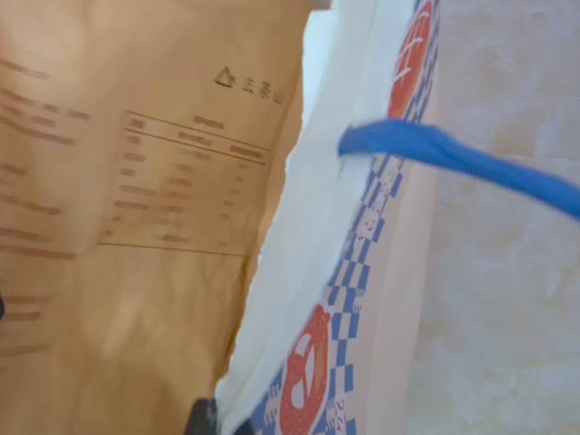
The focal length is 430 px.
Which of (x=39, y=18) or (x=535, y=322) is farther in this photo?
(x=535, y=322)

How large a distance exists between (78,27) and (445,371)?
0.975 ft

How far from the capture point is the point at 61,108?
0.472 ft

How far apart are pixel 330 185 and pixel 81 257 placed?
114 mm

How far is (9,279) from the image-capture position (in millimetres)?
137

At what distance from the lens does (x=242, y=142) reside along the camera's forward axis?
0.622 ft

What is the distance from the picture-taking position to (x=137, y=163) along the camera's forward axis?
6.53 inches

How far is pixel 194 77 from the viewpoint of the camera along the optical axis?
173 mm

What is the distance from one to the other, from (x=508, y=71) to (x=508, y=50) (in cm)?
1.8

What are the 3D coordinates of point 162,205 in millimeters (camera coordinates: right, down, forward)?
(-55, -5, 176)

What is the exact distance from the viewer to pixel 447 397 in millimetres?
316

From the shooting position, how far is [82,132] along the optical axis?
15.0 centimetres

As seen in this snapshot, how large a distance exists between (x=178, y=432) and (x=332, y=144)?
5.75 inches

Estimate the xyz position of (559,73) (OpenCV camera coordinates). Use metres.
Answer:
(0.197, -0.103, 0.355)

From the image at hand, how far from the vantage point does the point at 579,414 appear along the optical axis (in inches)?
12.05

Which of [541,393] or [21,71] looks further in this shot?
[541,393]

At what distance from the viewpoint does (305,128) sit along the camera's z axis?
0.283ft

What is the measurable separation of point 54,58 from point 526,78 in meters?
0.344

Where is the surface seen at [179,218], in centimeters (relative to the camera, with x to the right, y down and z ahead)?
(-4.9, 0.0, 18.2)

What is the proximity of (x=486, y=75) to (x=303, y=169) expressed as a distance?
1.073 ft
